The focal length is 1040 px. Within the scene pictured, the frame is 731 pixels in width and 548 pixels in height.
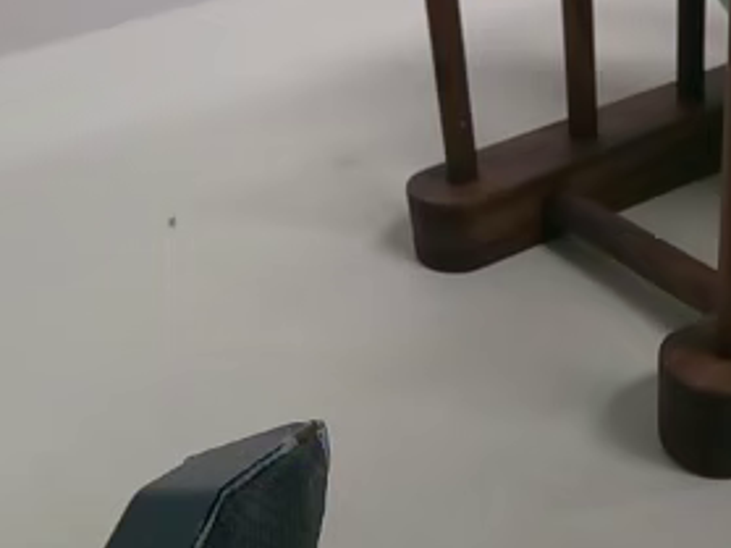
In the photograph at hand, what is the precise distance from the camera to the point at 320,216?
28.2cm

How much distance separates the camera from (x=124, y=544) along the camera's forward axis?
0.075 metres

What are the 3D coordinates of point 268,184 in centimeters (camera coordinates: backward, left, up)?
(-30.2, 2.6, 2.4)

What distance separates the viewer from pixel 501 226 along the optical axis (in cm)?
24.8

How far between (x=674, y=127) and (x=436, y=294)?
8.2 centimetres

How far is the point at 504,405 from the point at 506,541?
0.039 metres

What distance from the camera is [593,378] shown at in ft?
0.661

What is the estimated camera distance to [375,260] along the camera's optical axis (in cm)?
25.8

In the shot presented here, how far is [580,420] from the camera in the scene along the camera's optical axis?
19.0 centimetres

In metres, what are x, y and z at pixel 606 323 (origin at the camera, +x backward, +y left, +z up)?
(-0.219, -0.052, -0.011)

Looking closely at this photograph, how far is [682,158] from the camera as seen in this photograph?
268 millimetres

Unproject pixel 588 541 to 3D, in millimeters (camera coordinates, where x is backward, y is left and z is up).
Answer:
(-161, -35, -43)

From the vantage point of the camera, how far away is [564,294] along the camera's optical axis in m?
0.232

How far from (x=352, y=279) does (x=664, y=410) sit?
95 mm

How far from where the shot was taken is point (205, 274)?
10.32 inches

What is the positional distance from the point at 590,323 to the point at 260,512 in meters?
0.146

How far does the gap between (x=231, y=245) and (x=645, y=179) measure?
0.351ft
